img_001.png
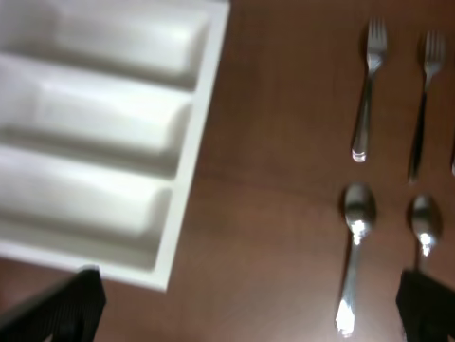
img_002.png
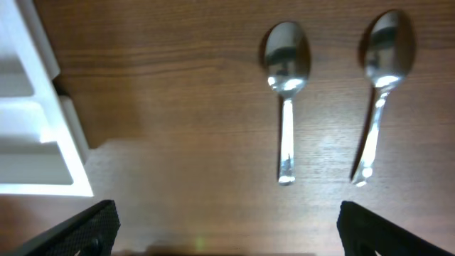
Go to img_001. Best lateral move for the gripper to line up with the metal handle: right.
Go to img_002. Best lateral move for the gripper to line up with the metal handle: right.
